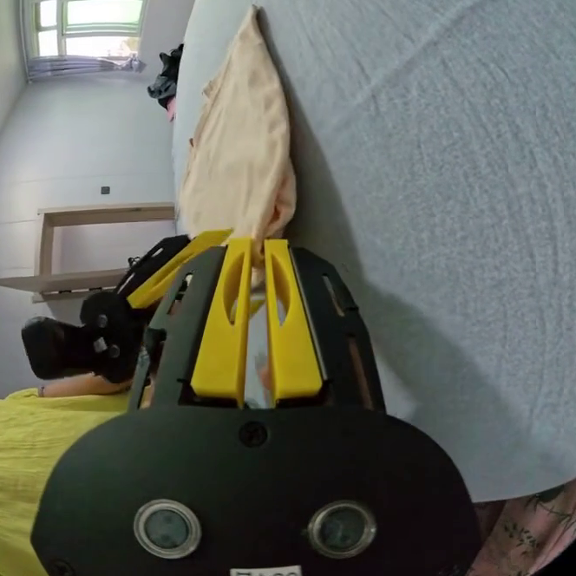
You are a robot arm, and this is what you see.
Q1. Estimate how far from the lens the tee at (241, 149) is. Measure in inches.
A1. 12.0

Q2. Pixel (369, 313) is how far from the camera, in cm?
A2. 19.3

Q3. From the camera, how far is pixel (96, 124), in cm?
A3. 227.0

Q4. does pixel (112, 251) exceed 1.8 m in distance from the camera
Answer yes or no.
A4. yes

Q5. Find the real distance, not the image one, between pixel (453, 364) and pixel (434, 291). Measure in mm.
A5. 50

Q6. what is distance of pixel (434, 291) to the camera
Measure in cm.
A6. 14.3

